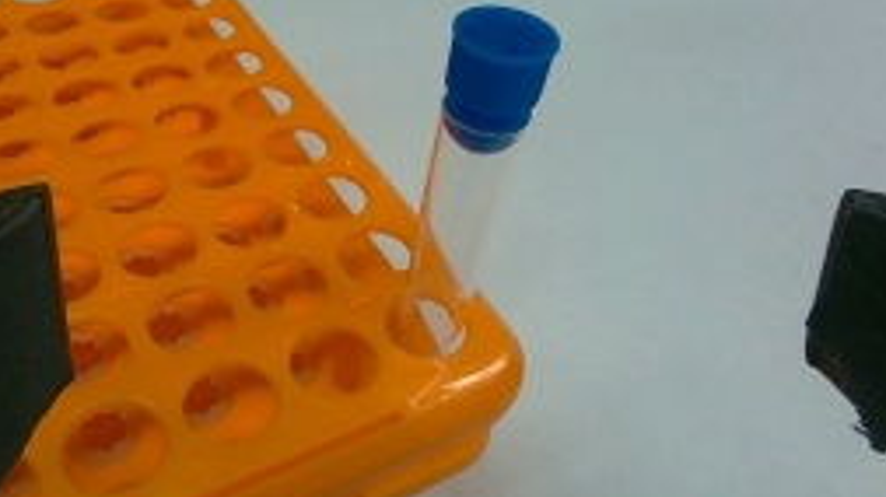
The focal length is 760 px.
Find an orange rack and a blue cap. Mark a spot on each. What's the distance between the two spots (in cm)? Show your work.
Orange rack: at (57, 57), depth ≈ 23.9 cm
Blue cap: at (506, 40), depth ≈ 11.7 cm
Difference in the image plane ≈ 12.0 cm
Depth difference = 23.9 − 11.7 = 12.2 cm
Straight-line distance = √(difference in the image plane² + depth difference²) = √(12.0² + 12.2²) = 17.1 cm
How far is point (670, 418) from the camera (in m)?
0.209
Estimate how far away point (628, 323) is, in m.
0.234
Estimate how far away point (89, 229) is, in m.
0.180
